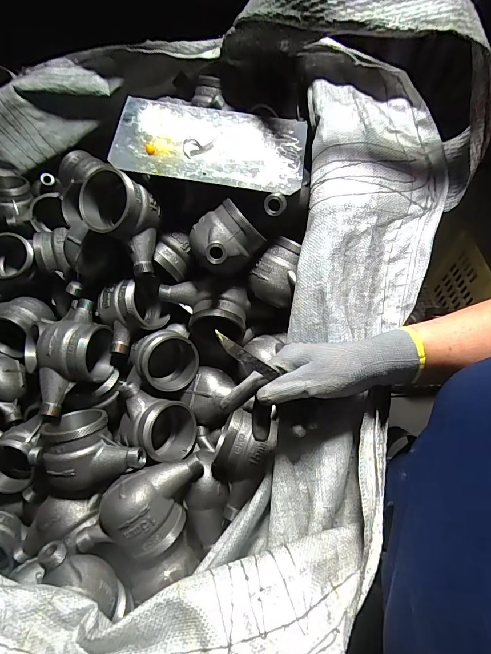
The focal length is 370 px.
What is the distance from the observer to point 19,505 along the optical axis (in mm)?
572

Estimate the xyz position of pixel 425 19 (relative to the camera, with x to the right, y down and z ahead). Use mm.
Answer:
(168, -287, 343)

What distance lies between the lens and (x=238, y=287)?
20.42 inches

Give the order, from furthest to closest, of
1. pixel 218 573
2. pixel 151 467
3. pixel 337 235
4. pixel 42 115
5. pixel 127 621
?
pixel 42 115, pixel 151 467, pixel 337 235, pixel 218 573, pixel 127 621

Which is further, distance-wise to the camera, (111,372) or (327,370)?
(111,372)

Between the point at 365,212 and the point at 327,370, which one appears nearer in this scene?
the point at 327,370

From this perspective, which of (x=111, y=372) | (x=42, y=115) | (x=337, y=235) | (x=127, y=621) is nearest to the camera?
(x=127, y=621)

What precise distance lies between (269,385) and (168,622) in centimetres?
19.6

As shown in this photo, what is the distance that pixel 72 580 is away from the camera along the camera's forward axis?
39.9 centimetres

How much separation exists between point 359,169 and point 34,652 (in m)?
0.531

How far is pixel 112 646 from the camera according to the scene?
0.864 feet

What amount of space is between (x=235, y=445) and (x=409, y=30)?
0.471 metres

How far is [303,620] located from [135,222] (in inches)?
17.32

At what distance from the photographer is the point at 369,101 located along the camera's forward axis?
494mm

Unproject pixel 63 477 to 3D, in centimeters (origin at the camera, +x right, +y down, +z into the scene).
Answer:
(-22.2, 18.3, 44.8)

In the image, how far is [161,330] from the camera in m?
0.533

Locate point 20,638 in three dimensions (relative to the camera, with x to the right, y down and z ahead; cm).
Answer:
(-15.1, 20.9, 24.7)

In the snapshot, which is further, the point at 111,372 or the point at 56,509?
the point at 111,372

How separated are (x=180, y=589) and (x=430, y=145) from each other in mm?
550

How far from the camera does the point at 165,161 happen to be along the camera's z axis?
46.4 centimetres

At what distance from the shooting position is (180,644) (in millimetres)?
262

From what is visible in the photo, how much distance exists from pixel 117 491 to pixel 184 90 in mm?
656

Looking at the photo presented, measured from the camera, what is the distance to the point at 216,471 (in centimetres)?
47.4
